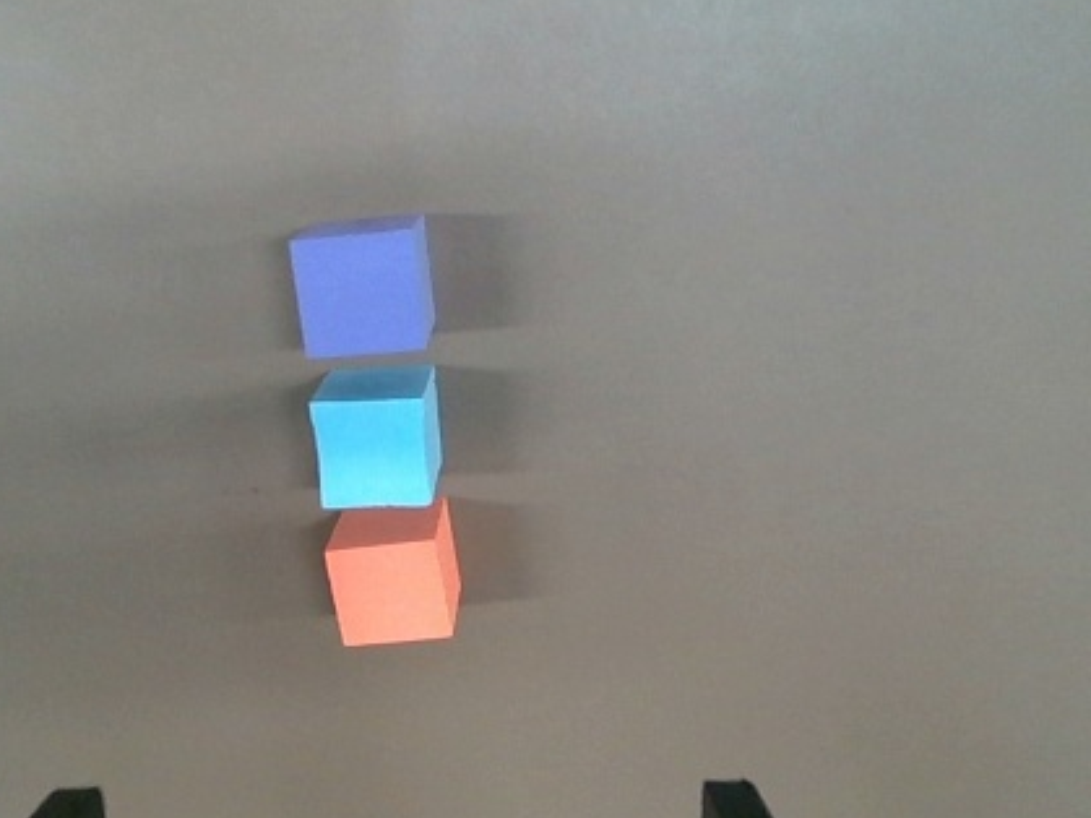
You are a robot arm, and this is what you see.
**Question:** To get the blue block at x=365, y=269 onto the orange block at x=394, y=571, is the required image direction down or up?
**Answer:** down

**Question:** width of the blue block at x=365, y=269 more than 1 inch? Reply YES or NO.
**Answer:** YES

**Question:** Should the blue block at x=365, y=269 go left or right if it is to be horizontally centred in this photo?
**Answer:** right

